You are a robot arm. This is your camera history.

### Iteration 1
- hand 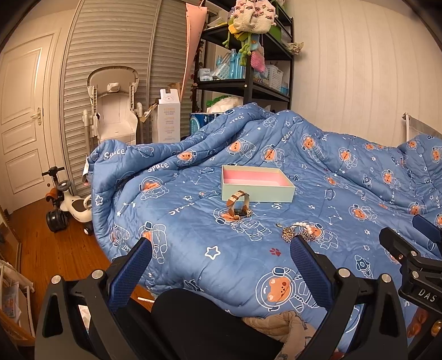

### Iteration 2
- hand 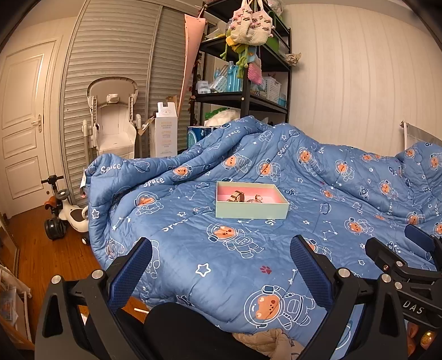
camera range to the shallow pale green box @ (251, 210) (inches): 17
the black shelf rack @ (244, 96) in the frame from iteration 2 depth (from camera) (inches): 37
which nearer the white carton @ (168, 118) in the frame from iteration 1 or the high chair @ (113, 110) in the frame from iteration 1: white carton
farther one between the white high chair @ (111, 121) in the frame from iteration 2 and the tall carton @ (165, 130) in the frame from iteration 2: white high chair
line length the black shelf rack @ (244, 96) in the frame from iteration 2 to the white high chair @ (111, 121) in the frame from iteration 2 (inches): 45
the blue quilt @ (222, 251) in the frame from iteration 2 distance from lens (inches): 12
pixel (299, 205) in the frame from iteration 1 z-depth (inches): 18
